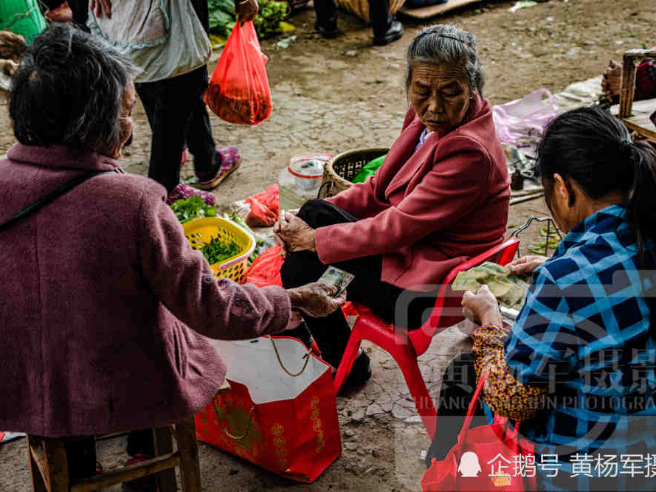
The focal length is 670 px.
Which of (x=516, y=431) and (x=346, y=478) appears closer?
(x=516, y=431)

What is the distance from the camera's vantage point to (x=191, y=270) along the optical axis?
168cm

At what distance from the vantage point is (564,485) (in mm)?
1642

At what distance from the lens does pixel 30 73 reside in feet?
5.14

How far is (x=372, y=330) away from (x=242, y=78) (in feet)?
6.77

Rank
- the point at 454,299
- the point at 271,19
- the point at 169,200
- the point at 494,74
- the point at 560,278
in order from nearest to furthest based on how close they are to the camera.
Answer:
1. the point at 560,278
2. the point at 454,299
3. the point at 169,200
4. the point at 494,74
5. the point at 271,19

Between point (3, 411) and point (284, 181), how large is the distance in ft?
7.76

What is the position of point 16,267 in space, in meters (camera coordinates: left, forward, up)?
(0.73, 1.58, -0.05)

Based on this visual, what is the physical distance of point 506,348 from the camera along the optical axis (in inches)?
65.6

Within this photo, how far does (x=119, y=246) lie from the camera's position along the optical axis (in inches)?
62.2

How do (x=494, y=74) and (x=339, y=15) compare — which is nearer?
(x=494, y=74)

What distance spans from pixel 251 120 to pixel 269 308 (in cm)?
242

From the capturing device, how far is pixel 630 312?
4.97 ft

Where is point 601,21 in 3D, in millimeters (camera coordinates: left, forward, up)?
(-2987, 7264, 2456)

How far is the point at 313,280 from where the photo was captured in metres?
2.61

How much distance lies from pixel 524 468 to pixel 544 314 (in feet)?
1.29

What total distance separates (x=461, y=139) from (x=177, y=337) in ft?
3.87

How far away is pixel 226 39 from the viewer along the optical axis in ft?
23.2

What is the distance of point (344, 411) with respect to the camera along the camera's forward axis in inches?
111

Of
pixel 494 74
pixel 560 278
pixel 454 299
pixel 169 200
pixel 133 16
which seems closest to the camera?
pixel 560 278

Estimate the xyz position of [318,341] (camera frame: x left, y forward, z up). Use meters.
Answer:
(0.04, 2.73, -0.39)

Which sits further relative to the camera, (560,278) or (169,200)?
(169,200)

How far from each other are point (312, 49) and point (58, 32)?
5778 millimetres
